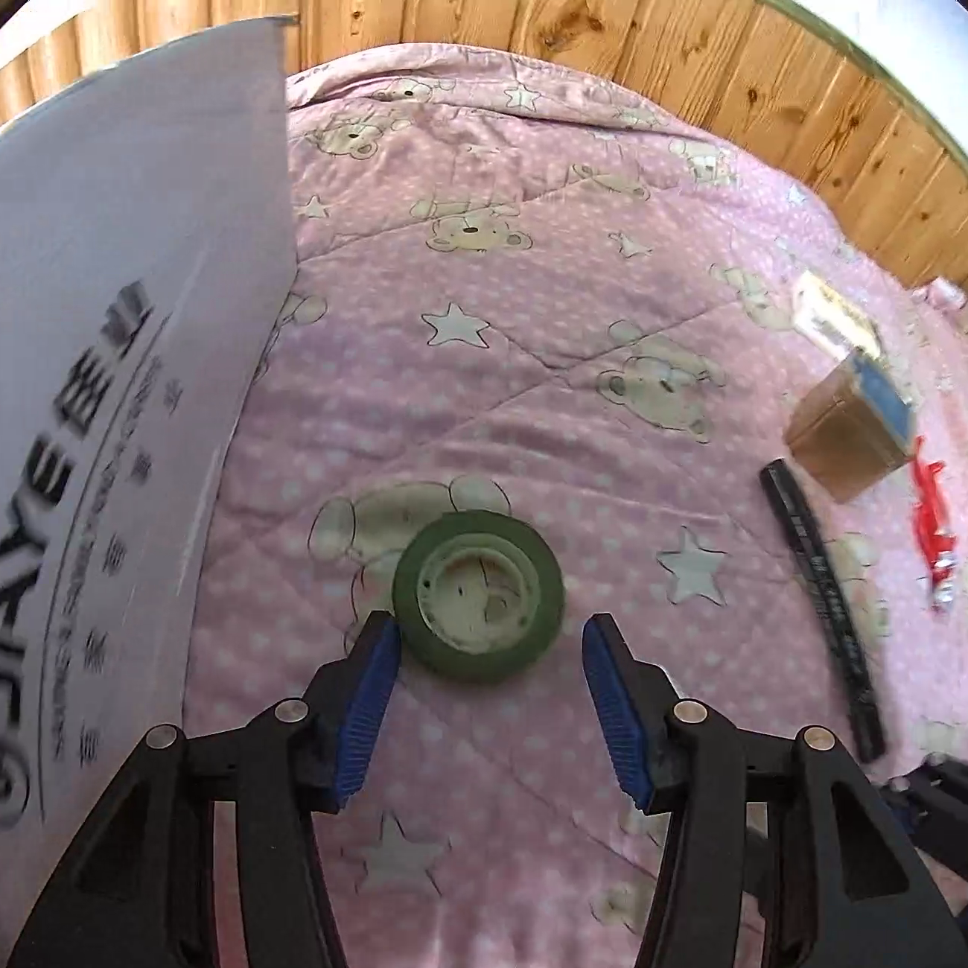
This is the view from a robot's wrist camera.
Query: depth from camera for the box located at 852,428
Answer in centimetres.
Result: about 14.8 centimeters
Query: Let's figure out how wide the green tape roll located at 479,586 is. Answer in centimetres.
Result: about 4.9 centimeters
